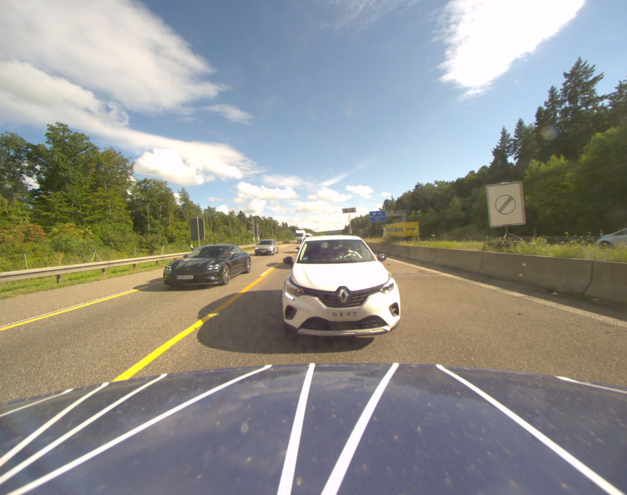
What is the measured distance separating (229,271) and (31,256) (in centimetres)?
1544

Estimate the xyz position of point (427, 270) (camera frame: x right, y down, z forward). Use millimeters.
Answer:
(5227, 1019, 11274)

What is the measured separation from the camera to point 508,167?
76.9 metres

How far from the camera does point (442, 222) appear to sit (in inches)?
2204

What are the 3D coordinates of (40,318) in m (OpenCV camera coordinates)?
(-6.26, 1.63, 5.71)

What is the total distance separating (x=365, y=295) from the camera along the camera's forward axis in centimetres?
342

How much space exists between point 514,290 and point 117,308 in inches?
429

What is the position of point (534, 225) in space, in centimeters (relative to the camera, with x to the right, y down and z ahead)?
(2782, -272, 3100)

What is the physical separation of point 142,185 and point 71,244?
235 feet

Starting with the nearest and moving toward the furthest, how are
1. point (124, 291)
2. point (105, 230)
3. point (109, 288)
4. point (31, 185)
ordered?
point (124, 291) < point (109, 288) < point (105, 230) < point (31, 185)

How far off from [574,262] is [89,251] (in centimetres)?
2676

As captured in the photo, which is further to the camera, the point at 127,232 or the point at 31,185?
the point at 31,185

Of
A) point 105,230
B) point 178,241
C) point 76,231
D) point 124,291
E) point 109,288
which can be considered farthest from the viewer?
point 178,241

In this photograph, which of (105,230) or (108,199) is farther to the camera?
(108,199)

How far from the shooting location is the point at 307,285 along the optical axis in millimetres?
3637

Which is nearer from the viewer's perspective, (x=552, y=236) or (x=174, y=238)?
(x=552, y=236)

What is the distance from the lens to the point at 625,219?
2314 cm

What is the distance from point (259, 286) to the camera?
8.72 meters

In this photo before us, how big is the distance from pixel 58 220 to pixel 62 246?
154ft

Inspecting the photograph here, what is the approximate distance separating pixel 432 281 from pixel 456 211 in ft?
165

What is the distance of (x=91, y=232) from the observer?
71.1 ft

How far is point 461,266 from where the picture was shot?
10.4m

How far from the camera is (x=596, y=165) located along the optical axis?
22.3m
